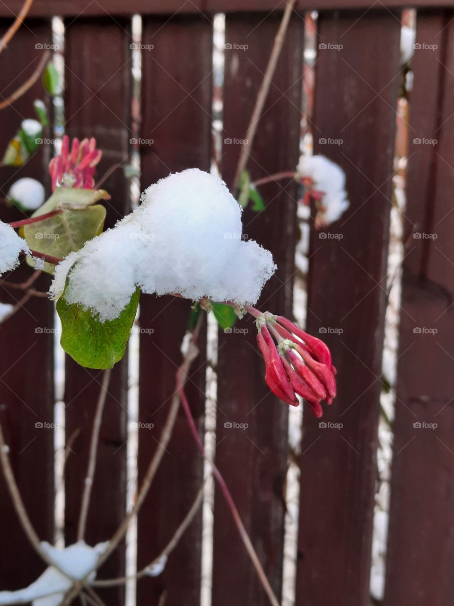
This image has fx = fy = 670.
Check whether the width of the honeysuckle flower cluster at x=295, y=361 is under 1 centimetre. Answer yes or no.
no
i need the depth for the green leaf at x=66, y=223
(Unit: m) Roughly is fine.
0.36 metres
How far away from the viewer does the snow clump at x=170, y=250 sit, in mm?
270 millimetres
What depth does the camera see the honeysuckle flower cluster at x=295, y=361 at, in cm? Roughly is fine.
26 centimetres
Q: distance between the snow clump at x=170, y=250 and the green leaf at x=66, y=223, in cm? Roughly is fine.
11 centimetres
